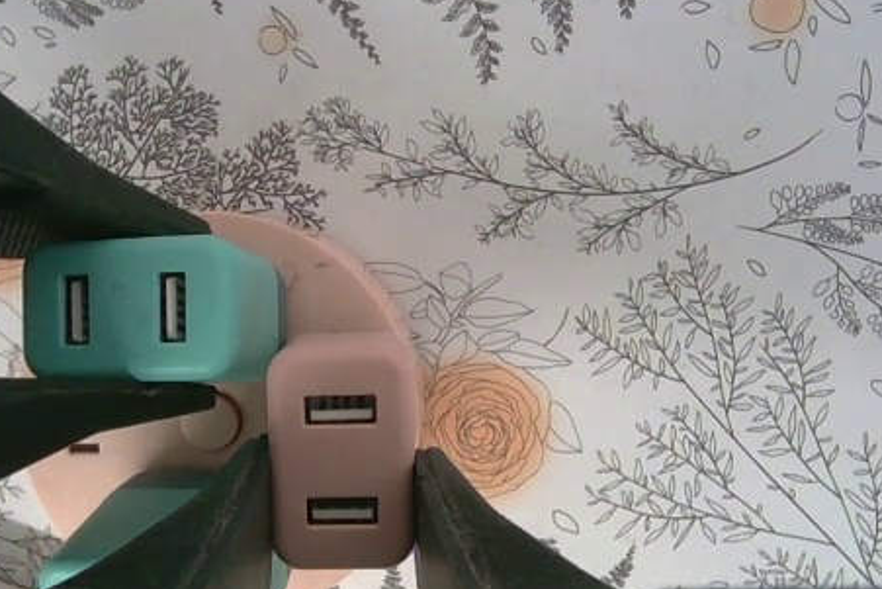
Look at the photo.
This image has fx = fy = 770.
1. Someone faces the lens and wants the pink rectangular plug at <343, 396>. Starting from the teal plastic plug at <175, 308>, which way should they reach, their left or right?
left
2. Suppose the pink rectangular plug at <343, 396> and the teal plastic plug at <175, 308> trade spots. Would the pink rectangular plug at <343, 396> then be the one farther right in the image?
no
